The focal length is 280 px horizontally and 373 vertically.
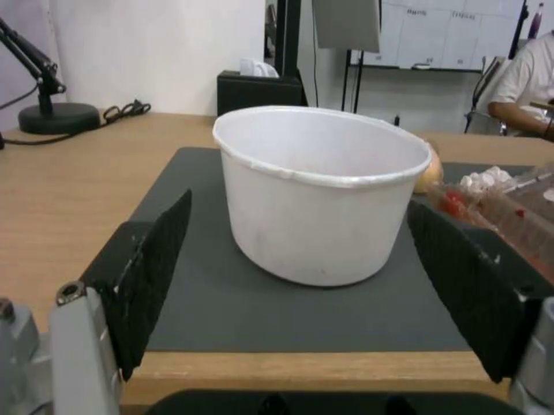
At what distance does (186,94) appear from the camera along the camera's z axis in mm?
789

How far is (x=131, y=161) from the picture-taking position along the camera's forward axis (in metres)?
0.500

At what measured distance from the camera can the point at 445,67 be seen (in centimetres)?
273.1

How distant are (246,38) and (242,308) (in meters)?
0.651

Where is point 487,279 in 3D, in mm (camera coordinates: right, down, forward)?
(66, 17, 86)

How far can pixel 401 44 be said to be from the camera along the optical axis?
264.7cm

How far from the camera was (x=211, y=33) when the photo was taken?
74.8cm

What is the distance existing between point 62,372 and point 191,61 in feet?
2.621

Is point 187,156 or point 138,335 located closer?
point 138,335

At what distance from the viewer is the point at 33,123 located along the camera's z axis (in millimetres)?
578

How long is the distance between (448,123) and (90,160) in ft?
11.306

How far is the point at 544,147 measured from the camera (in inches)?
30.07

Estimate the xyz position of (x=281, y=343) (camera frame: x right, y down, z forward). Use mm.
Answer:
(5, 83, 227)

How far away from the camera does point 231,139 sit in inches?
13.79

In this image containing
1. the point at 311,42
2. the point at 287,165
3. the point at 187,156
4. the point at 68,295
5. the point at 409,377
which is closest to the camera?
the point at 68,295

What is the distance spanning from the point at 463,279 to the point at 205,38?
0.789 metres

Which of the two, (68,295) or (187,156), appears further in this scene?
(187,156)

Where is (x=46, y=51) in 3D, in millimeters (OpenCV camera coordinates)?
(-598, -306, 725)

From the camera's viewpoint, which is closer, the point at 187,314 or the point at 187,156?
the point at 187,314

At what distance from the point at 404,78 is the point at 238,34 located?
2.654 metres

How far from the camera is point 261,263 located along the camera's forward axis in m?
0.284

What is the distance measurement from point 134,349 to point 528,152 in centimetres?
95.5

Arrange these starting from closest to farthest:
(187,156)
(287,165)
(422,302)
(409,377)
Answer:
(409,377), (422,302), (287,165), (187,156)
